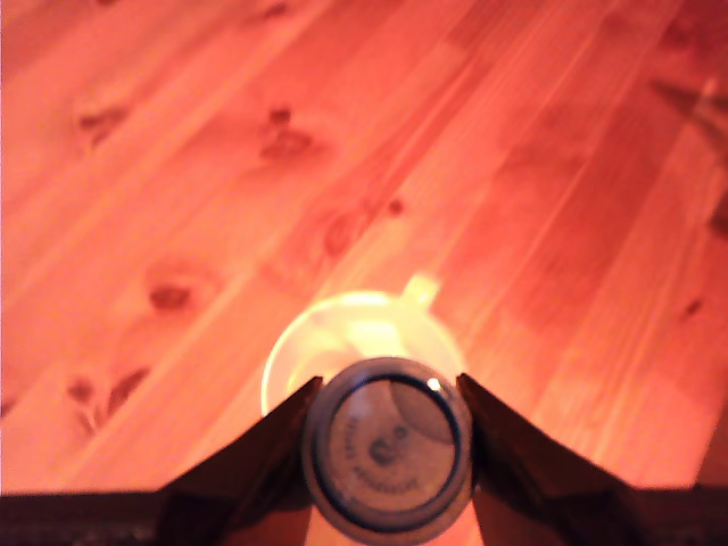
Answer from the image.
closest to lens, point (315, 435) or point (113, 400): Point (315, 435).
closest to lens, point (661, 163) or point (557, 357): Point (557, 357).
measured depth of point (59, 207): 12 in.
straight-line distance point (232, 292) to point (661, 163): 11 in.
